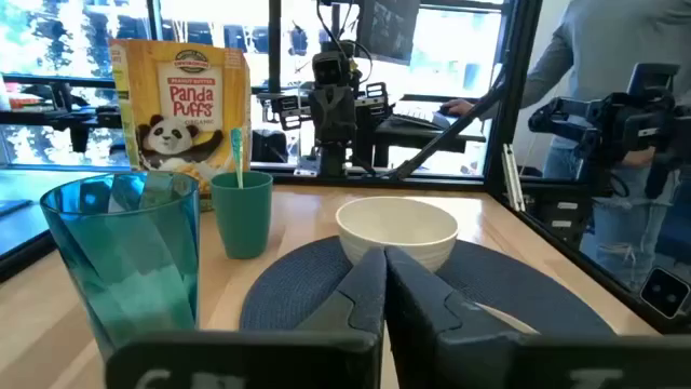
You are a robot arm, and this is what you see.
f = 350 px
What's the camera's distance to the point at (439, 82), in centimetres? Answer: Estimated at 343 centimetres.
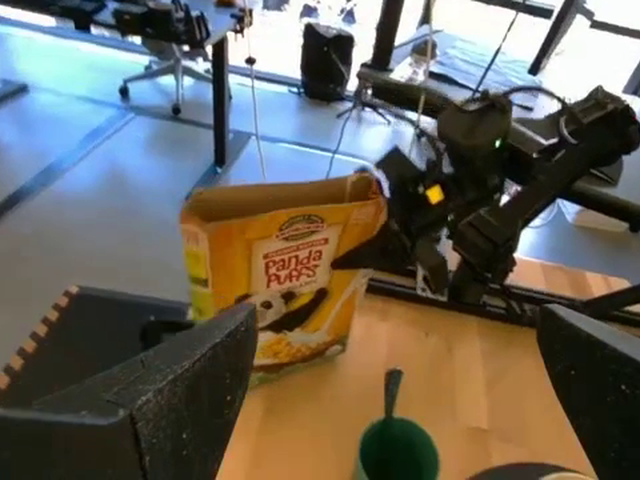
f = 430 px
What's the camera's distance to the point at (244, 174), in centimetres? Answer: Estimated at 235 centimetres.
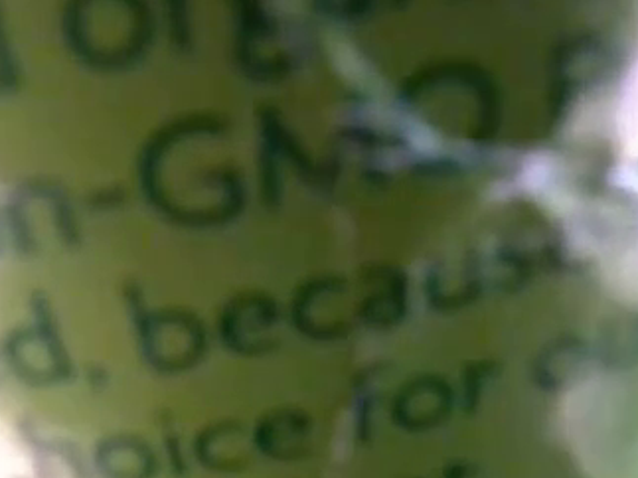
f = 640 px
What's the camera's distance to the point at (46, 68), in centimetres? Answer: Estimated at 4 centimetres.
